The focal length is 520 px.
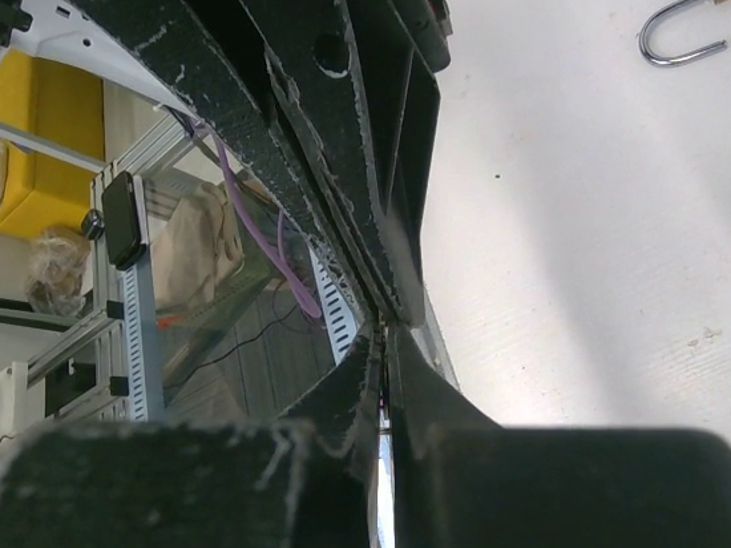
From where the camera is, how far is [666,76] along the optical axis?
0.419 m

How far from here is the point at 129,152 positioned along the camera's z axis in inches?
37.17

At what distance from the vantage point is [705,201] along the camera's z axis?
1.254ft

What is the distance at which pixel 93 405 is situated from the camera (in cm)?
78.1

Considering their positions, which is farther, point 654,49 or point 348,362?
point 654,49

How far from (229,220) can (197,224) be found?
7.4cm

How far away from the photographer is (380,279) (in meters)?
0.140

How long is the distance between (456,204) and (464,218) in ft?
0.063

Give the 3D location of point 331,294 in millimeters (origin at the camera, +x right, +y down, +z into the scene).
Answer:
(-37, 23, 587)

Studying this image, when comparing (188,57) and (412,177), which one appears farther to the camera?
(412,177)

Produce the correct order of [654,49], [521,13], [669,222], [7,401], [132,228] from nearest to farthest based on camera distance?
[669,222], [654,49], [521,13], [132,228], [7,401]

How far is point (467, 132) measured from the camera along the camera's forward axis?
524mm

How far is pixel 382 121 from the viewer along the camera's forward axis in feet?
0.461

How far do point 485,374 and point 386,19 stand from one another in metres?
0.376

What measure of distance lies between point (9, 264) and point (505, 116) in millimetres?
2642

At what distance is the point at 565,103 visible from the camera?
0.468 m

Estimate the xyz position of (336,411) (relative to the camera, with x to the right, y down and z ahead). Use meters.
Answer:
(-0.004, 0.022, 0.084)

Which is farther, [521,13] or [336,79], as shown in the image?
[521,13]

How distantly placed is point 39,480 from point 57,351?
0.985 meters

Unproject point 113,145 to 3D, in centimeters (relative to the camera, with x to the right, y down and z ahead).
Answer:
(-124.6, -63.7, 260.8)

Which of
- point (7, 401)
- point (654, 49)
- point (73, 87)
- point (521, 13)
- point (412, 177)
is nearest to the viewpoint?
point (412, 177)

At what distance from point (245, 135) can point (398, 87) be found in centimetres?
4.6

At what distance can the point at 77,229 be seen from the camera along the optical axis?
8.292 ft
